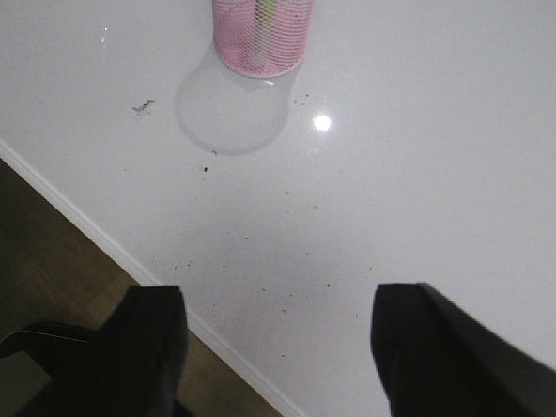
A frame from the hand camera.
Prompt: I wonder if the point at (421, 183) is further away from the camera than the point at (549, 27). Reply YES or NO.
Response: NO

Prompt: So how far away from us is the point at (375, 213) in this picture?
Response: 35.4 cm

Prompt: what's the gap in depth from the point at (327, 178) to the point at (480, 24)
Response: 7.1 cm

